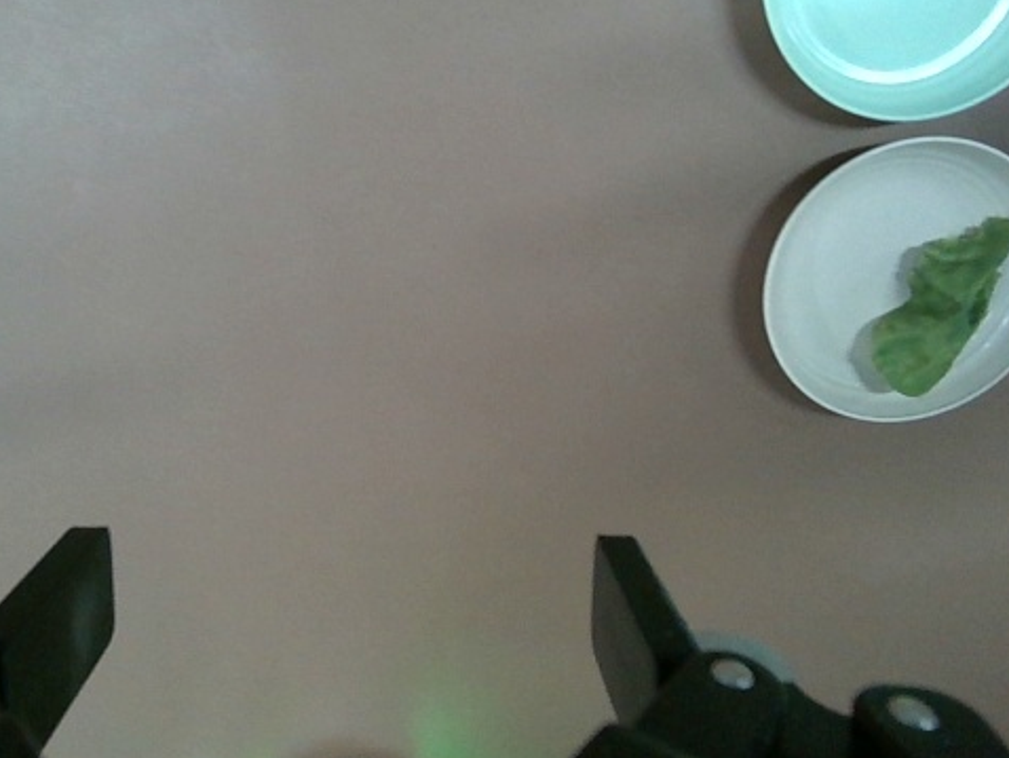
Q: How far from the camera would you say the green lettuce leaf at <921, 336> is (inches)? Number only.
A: 21.3
